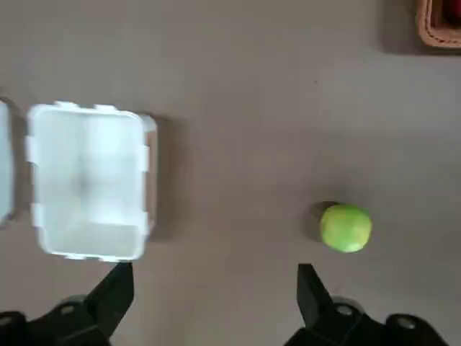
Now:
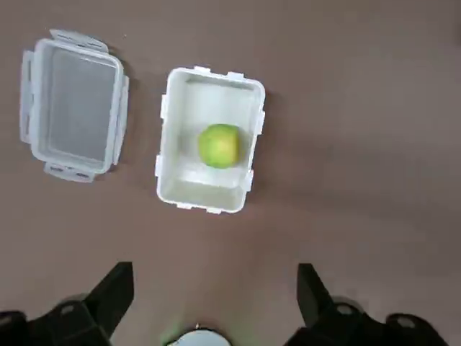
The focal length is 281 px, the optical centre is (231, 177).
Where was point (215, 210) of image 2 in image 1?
[111, 259]
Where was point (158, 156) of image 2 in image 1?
[37, 205]
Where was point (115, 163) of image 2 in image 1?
[9, 212]
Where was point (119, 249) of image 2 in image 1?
[32, 302]
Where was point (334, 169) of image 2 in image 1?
[256, 195]
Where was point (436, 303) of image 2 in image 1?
hidden
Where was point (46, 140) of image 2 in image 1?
out of view
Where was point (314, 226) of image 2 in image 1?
[244, 259]
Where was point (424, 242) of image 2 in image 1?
[370, 265]
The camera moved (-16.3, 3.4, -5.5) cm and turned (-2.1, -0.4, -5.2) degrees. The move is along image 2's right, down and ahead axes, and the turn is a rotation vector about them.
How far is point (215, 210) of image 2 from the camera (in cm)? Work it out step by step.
Match in image 1: (111, 259)
Lens distortion: small
With the camera's turn undone = (111, 259) rotated by (2.1, 0.4, 5.2) degrees = (108, 237)
Disparity in x = 108 - 215 = -107 px
Pixels from centre = 108 - 231 = -123 px
Depth = (focal length * move right - pixels from centre * move ahead) / disparity = (281 * (-16.3) - (-123) * (-5.5)) / (-107) = (-4580.3 - 676.5) / (-107) = -5256.8 / (-107) = 49.1 cm
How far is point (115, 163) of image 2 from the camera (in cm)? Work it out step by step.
Match in image 1: (9, 212)
Lens distortion: small
With the camera's turn undone = (9, 212) rotated by (2.1, 0.4, 5.2) degrees = (11, 181)
Disparity in x = 11 - 115 = -104 px
Pixels from centre = 11 - 231 = -220 px
Depth = (focal length * move right - pixels from centre * move ahead) / disparity = (281 * (-16.3) - (-220) * (-5.5)) / (-104) = (-4580.3 - 1210) / (-104) = -5790.3 / (-104) = 55.7 cm
